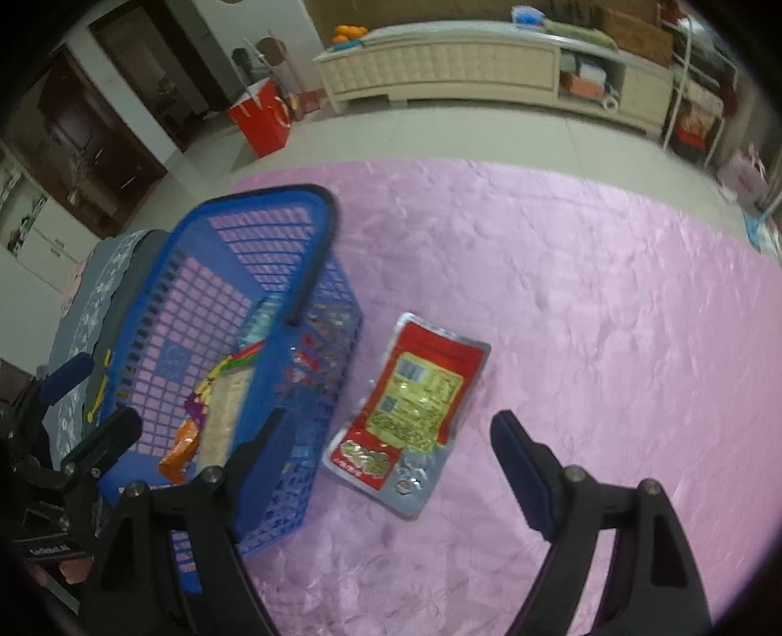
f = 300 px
The span of the red packet at [411, 406] from edge to edge is 77 mm.
